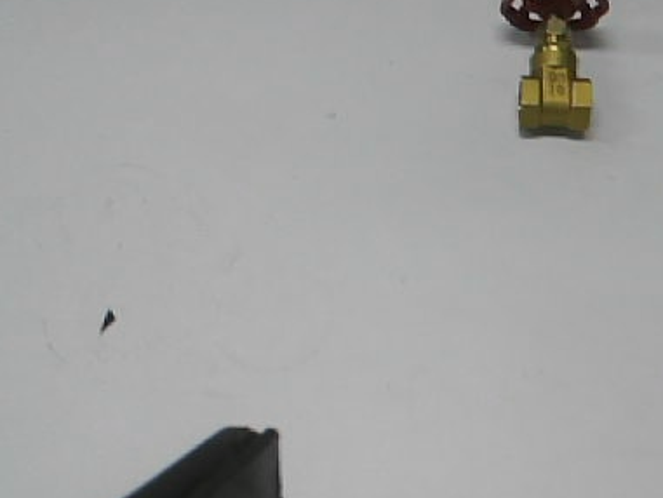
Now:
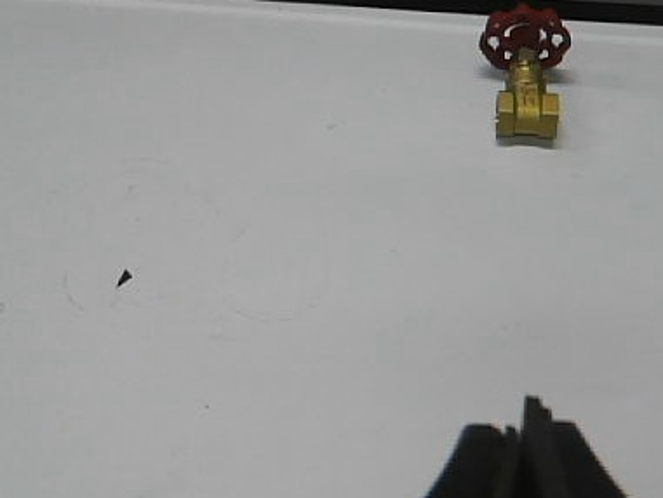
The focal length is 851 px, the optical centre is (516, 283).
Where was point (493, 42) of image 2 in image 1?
[516, 3]
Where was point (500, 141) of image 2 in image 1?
[524, 133]
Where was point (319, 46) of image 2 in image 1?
[315, 0]
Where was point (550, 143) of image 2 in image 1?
[581, 135]
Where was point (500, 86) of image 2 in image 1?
[524, 60]
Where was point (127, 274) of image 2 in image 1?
[111, 315]
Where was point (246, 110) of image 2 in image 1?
[234, 93]
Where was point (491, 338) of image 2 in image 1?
[510, 392]
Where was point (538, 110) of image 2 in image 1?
[567, 100]
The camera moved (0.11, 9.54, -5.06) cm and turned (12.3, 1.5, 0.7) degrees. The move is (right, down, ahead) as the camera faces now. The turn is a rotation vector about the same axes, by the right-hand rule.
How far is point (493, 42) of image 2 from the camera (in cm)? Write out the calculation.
Same point in image 1: (516, 3)
Lens distortion: small
Corrected for the turn = (516, 3) rotated by (-12.3, -1.5, -0.7) degrees = (492, 195)
Parallax in y = 195 − 42 = 153 px
Pixels from centre = 195 − 283 = -88 px
Depth = (focal length × move down − pixels from centre × move ahead) ÷ parallax = (851 × 9.54 − (-88) × (-5.06)) ÷ 153 = (8118.54 − 445.28) ÷ 153 = 7673.26 ÷ 153 = 50.2 cm
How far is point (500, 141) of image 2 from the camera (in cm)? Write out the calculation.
Same point in image 1: (524, 133)
Lens distortion: small
Corrected for the turn = (524, 133) rotated by (-12.3, -1.5, -0.7) degrees = (501, 317)
Parallax in y = 317 − 141 = 176 px
Pixels from centre = 317 − 283 = 34 px
Depth = (focal length × move down − pixels from centre × move ahead) ÷ parallax = (851 × 9.54 − 34 × (-5.06)) ÷ 176 = (8118.54 − (-172.04)) ÷ 176 = 8290.58 ÷ 176 = 47.1 cm
